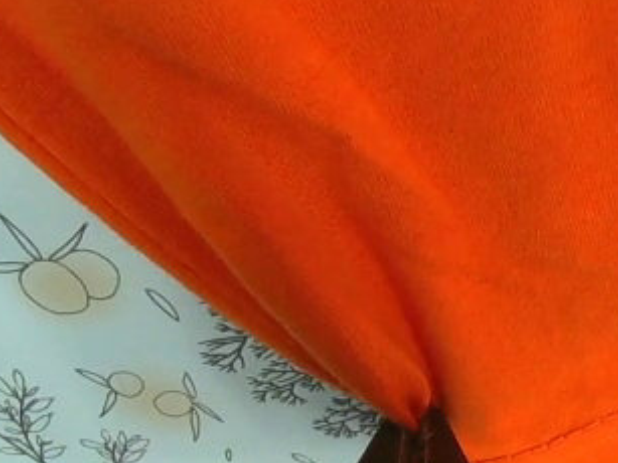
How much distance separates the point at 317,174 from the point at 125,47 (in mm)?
30

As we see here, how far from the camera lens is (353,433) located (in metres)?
0.149

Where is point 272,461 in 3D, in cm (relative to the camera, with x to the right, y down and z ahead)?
(-0.7, 4.5, 15.3)

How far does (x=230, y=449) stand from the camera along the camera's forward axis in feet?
0.493

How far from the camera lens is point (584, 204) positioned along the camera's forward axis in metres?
0.116

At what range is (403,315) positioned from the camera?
0.132m

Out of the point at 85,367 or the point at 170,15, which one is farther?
the point at 85,367

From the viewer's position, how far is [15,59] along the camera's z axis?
0.349 feet

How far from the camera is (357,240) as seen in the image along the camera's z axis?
12.3 cm

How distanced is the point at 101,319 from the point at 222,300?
0.020 meters

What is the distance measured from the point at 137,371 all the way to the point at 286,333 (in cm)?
2.7

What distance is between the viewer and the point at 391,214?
0.119 metres

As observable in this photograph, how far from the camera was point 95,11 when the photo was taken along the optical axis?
0.102 m

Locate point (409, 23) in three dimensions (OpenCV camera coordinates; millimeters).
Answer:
(13, -26, 103)

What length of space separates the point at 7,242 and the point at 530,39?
0.260ft

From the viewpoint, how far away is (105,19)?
0.338 feet

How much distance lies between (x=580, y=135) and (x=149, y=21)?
59 millimetres

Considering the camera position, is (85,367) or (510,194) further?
(85,367)

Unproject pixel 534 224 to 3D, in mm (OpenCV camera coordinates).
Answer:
(35, -1, 119)

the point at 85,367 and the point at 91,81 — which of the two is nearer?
the point at 91,81

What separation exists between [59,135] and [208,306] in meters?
0.035
